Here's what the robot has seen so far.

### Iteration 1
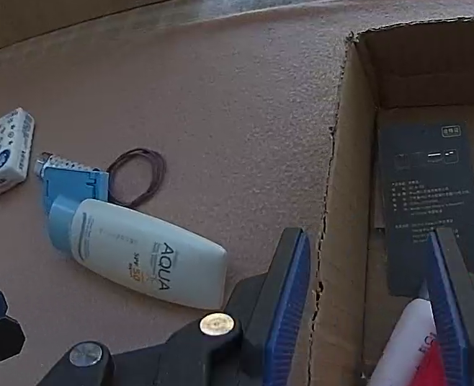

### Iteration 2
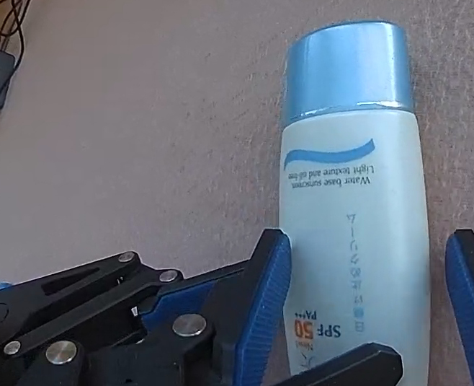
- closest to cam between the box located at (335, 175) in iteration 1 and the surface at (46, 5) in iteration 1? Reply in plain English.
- Looks like the box located at (335, 175) in iteration 1.
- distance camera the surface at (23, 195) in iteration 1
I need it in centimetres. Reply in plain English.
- 38.2 centimetres from the camera.
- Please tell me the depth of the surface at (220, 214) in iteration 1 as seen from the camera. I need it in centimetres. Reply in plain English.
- 28.0 centimetres, roughly.
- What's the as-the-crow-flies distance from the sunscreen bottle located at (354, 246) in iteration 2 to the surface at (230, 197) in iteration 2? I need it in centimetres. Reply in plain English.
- They're about 8.1 centimetres apart.
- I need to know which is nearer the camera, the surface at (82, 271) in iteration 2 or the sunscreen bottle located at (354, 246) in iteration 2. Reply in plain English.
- The sunscreen bottle located at (354, 246) in iteration 2, it seems.
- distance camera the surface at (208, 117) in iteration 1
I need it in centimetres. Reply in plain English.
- Its depth is about 32.3 centimetres.
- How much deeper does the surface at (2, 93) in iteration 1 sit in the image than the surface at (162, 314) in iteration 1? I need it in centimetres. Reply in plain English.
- That's about 23.8 centimetres.
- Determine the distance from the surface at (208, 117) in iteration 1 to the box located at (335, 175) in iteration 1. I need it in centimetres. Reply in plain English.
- Looks like 15.8 centimetres.
